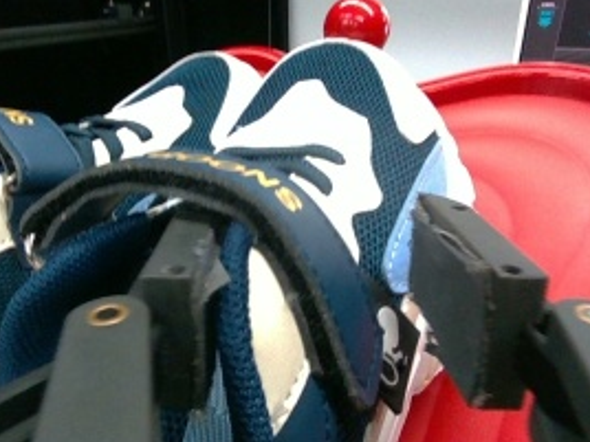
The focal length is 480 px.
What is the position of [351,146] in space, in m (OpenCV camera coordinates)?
(0.016, -0.022, 0.141)

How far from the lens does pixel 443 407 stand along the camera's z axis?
0.15 m

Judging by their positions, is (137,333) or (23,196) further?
(23,196)

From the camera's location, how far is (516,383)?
0.249 ft

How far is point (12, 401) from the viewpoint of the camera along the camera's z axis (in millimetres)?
60

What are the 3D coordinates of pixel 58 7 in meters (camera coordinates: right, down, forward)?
(-0.560, -0.505, 1.089)

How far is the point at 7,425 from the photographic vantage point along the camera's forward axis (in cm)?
6.0

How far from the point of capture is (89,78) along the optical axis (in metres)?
1.16

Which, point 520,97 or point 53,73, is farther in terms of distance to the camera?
point 53,73

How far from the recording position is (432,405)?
151 millimetres

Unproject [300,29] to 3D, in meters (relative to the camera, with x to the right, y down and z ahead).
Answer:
(0.018, -0.641, 1.575)

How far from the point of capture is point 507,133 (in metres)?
0.20

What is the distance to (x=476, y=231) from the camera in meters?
0.08

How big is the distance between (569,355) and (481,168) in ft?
0.48

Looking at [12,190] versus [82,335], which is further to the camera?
[12,190]

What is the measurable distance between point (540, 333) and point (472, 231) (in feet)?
0.07

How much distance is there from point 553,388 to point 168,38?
4.470 feet

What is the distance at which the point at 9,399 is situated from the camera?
6.0cm

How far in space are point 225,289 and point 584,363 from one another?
5.1cm

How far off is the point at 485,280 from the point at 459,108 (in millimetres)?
166

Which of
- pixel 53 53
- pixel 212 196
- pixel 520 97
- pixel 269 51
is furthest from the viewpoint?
pixel 53 53

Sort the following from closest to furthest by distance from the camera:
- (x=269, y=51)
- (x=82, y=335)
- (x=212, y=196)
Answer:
(x=82, y=335) < (x=212, y=196) < (x=269, y=51)

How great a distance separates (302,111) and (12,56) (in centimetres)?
109.5
